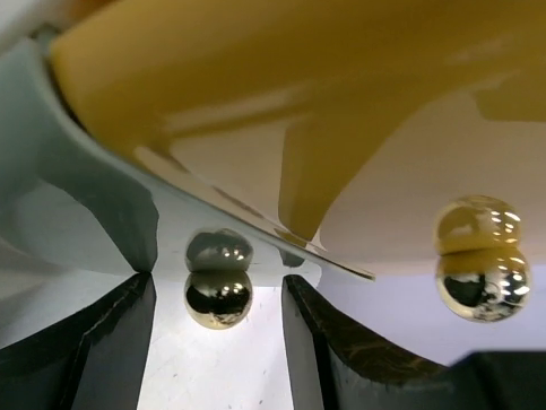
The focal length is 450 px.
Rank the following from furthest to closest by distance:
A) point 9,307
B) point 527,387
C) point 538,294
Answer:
1. point 538,294
2. point 9,307
3. point 527,387

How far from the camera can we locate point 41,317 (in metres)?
0.141

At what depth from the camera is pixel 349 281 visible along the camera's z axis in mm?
554

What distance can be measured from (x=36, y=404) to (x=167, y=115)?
47mm

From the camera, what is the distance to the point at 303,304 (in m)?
0.111

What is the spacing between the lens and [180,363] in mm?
219

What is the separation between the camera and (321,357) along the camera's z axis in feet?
0.265

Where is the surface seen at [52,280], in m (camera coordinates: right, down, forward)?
(-0.077, 0.026, 0.148)

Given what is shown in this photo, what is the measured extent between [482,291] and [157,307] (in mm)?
142

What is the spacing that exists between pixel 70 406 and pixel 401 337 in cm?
52.9

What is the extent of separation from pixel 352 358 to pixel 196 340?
175mm

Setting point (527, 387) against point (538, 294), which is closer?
point (527, 387)

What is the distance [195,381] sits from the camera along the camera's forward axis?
230 mm

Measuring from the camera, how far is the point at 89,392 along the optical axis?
0.081 m

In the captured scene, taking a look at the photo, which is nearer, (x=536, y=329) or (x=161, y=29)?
(x=161, y=29)

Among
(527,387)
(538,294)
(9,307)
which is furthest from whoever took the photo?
(538,294)

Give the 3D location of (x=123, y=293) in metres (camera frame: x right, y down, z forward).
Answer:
(-0.040, 0.024, 0.116)

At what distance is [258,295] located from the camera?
1.074 feet

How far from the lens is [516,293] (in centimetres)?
11.8

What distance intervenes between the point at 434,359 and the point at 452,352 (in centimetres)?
2.3

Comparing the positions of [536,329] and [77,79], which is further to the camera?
[536,329]

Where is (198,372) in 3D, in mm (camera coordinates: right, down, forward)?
(-40, 91, 233)
